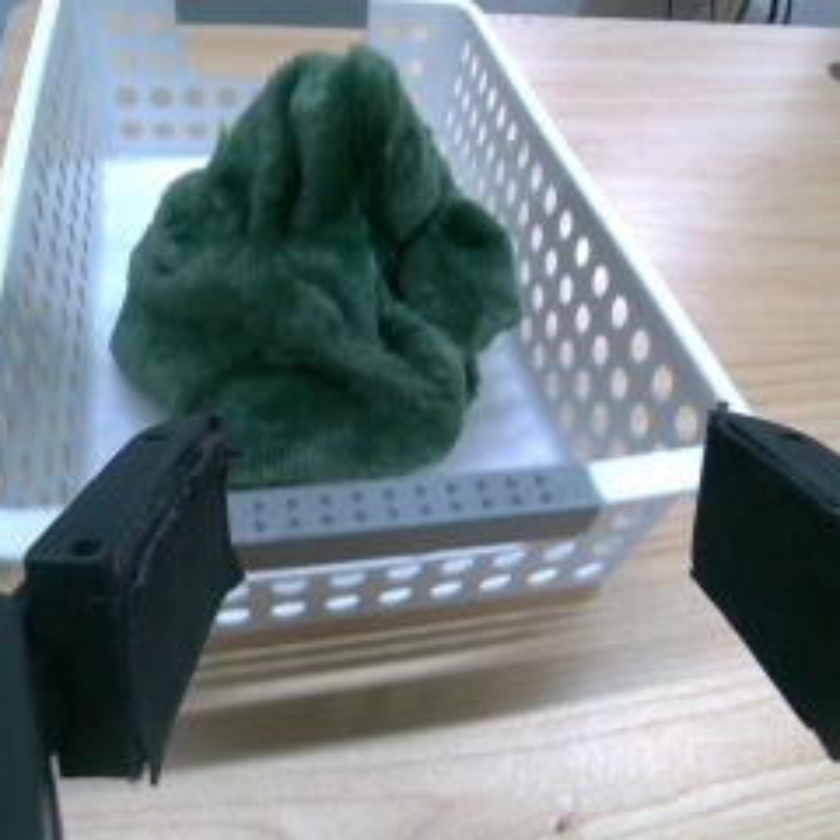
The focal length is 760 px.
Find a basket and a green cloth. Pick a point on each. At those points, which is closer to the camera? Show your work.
Basket: pixel (589, 299), depth ≈ 23.3 cm
Green cloth: pixel (320, 278), depth ≈ 20.0 cm
Compare the depths: 20.0 < 23.3
Closer to the camera: green cloth
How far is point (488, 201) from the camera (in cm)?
30.3
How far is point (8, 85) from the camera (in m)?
0.38
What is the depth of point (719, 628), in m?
0.22
